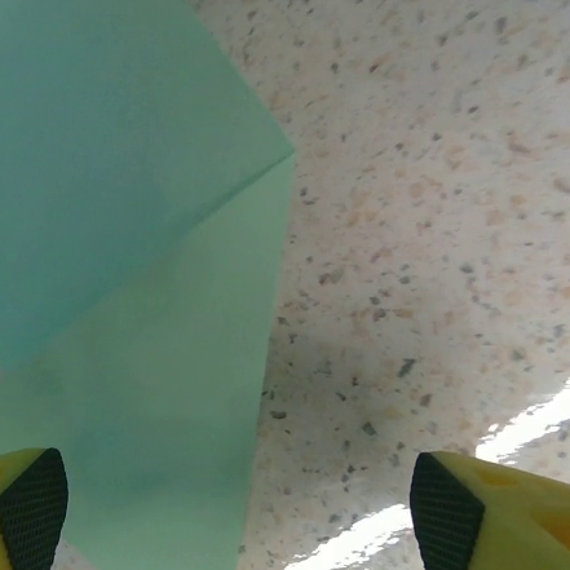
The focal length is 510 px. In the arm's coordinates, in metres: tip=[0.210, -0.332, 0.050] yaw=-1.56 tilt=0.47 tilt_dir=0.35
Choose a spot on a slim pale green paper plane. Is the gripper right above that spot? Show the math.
Slim pale green paper plane: pixel (70, 150)
Spot straight below the gripper: (263, 418)
Error right in the image: about -0.053 m
Error up in the image: about 0.072 m
Image right, in the arm's axes = (cos(yaw), sin(yaw)) = (cos(-1.56), sin(-1.56)) = (0.011, -1.000)
Image up, in the arm's axes = (-sin(yaw), cos(yaw)) = (1.000, 0.011)
Move = error right * image right + error up * image up = -0.053 * (0.011, -1.000) + 0.072 * (1.000, 0.011) = (0.071, 0.054) m
Goal = tip + move = (0.210, -0.332) + (0.071, 0.054) = (0.281, -0.278) m
Distance to move = sqrt(0.071^2 + 0.054^2) = 0.089 m
Lined up (within 0.02 m)? 0.089 >= 0.02, so no
